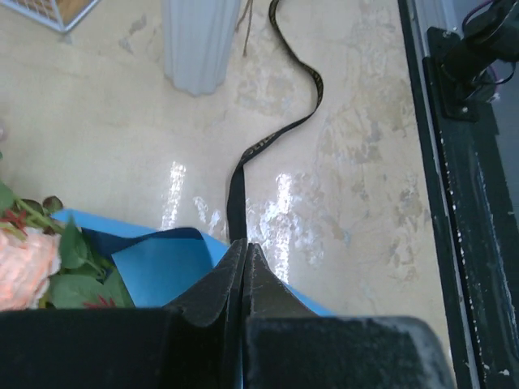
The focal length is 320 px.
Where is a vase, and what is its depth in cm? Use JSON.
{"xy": [197, 26], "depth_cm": 31.6}
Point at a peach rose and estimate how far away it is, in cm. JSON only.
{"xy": [29, 261], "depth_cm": 23.7}
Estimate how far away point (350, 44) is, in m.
0.533
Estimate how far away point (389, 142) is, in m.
0.483
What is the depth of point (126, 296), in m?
0.284
